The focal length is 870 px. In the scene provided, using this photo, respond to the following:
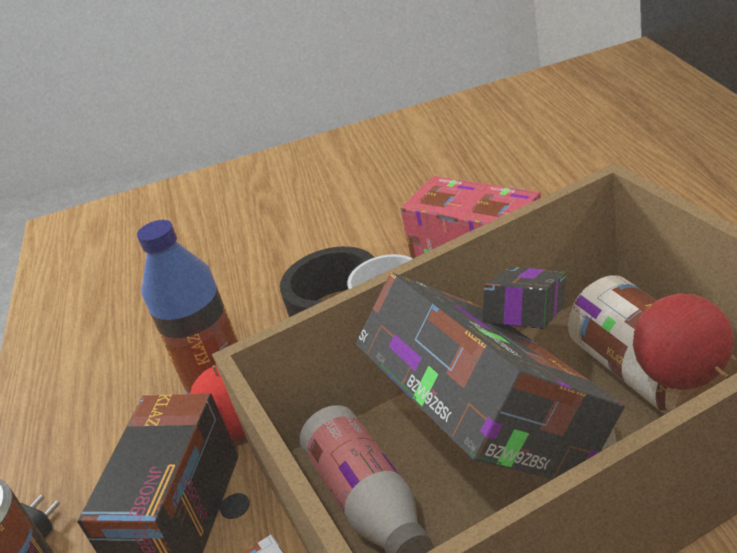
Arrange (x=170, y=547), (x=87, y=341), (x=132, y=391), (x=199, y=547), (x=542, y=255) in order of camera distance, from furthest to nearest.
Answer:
(x=87, y=341), (x=132, y=391), (x=542, y=255), (x=199, y=547), (x=170, y=547)

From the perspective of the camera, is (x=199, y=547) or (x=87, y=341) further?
(x=87, y=341)

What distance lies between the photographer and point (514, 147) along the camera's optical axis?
1.06 m

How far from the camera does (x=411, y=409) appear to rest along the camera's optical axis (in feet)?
2.41

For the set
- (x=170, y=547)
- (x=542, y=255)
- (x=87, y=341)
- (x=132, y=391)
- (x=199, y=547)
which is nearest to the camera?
(x=170, y=547)

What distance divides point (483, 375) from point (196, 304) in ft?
0.96

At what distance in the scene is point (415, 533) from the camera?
58.6 centimetres

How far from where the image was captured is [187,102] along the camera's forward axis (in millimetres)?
2877

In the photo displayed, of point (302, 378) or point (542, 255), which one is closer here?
point (302, 378)

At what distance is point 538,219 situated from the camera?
0.73 m

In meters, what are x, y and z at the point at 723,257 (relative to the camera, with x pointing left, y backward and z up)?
(-0.269, -0.662, 0.014)

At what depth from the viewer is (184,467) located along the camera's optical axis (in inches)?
25.28

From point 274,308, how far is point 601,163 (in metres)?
0.41

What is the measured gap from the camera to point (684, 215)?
26.86 inches

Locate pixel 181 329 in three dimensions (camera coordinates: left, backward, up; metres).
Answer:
(0.158, -0.740, -0.045)

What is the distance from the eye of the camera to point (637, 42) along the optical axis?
1.23 metres

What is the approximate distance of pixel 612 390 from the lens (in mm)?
704

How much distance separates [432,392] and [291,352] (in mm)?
149

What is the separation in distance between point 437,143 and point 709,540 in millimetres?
646

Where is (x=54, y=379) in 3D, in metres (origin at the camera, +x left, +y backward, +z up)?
(0.315, -0.878, -0.103)

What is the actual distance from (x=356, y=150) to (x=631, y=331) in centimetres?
56.1

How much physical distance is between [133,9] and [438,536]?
2430 millimetres

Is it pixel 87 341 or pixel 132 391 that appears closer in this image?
pixel 132 391
